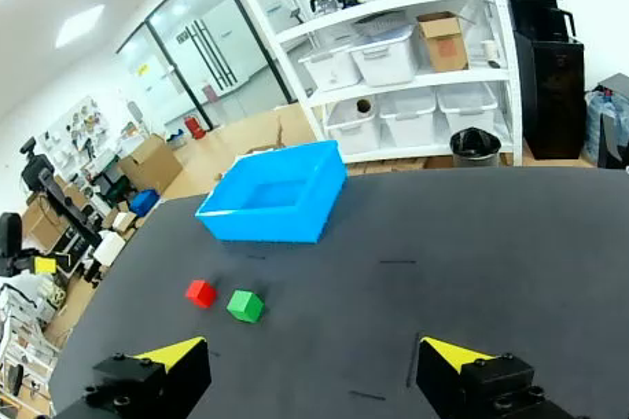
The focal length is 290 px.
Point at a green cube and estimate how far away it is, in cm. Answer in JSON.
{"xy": [243, 307], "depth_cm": 34.6}
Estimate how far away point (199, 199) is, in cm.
67.9
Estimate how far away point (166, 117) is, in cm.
388.2
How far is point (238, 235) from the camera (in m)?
0.480
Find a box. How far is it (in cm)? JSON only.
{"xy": [267, 227], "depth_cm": 42.5}
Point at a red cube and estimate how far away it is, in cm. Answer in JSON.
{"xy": [201, 293], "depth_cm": 40.1}
